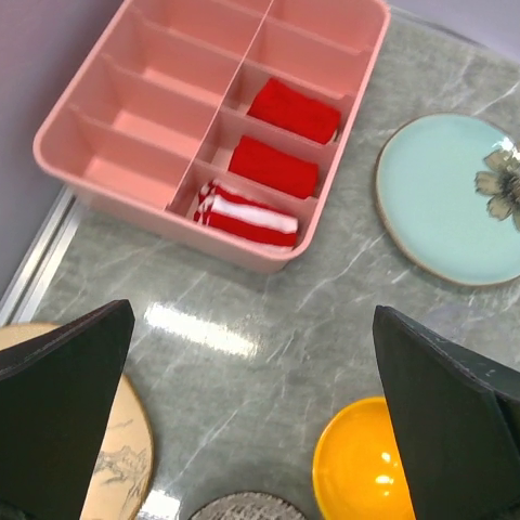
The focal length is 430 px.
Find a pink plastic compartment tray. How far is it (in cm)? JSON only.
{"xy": [147, 124], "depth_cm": 44.2}
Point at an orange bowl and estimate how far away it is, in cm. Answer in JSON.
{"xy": [360, 482], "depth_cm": 34.6}
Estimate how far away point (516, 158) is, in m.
0.471
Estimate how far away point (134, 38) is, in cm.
40.7
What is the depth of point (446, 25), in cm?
53.6
